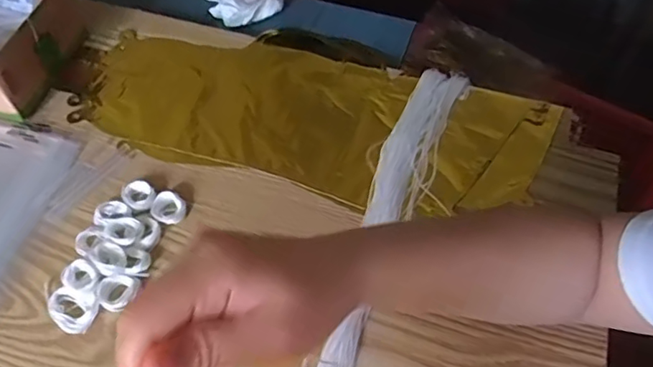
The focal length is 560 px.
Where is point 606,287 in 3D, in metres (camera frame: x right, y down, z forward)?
(0.177, 0.065, 0.356)

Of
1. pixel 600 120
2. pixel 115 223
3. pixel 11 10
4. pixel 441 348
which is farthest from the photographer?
pixel 600 120

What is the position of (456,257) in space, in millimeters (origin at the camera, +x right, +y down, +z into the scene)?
(68, 39, 294)

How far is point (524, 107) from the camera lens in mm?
527

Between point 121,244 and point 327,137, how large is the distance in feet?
0.629

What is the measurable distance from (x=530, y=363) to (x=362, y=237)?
0.192m

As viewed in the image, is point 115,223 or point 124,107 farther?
point 124,107

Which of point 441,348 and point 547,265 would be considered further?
point 441,348

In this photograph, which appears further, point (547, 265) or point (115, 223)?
point (115, 223)

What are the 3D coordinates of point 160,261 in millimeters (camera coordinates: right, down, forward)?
(-128, 60, 435)

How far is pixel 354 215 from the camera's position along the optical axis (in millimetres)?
459

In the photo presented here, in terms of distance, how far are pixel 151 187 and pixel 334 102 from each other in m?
0.179

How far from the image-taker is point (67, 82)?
54.5cm

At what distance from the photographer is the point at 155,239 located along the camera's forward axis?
0.443 m

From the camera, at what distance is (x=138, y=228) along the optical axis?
44.2 centimetres

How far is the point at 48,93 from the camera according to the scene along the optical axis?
54.0cm

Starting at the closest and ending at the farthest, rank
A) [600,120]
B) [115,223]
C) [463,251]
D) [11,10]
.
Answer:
[463,251], [115,223], [11,10], [600,120]

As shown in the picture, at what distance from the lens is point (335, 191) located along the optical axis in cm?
47.1

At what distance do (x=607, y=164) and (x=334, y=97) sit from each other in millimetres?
248

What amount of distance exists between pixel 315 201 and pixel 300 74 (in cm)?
13.8

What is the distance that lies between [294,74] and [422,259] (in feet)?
0.971

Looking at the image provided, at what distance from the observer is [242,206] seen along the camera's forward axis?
1.531ft

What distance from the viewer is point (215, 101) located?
507 mm
